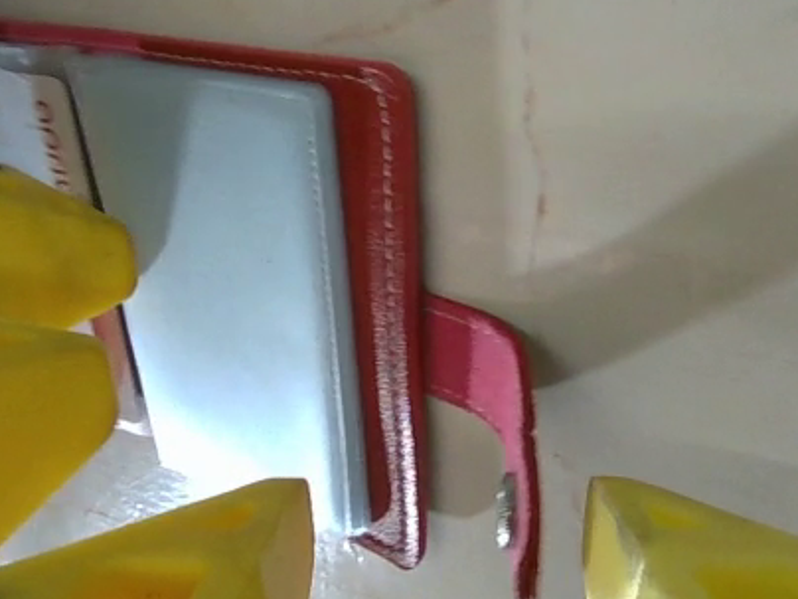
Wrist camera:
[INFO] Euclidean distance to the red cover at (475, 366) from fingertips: 4.3 cm
